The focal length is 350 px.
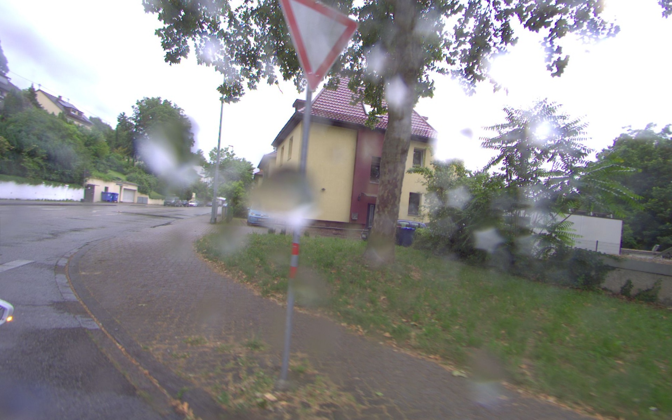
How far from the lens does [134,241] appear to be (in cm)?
949

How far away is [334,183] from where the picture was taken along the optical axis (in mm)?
21644

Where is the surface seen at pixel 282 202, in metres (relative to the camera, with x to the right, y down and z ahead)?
(-4.01, -1.19, 25.44)

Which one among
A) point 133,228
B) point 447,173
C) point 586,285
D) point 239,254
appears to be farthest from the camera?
point 133,228

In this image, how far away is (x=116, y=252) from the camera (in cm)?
776

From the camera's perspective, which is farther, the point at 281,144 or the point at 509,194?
the point at 281,144

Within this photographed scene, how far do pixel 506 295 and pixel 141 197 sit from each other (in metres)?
66.3

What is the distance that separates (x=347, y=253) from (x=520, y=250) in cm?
538

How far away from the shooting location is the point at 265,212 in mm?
21781

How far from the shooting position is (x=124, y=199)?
55.5 meters

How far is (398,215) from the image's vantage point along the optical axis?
7.60 metres

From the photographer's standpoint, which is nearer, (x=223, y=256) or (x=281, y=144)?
(x=223, y=256)

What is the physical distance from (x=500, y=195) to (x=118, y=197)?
2185 inches

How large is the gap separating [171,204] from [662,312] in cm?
6828

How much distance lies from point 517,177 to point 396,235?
665 cm

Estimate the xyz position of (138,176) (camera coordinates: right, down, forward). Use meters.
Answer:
(-34.70, -7.13, 60.30)

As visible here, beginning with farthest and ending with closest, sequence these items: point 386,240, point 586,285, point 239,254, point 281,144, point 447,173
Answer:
point 281,144 → point 447,173 → point 586,285 → point 239,254 → point 386,240

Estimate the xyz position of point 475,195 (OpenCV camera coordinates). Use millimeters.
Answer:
(4560, -768, 11402)

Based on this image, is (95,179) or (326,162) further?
(95,179)

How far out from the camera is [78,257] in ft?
22.6

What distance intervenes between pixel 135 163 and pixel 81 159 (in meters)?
41.6

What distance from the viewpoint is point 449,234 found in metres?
13.5

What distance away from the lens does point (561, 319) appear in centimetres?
529
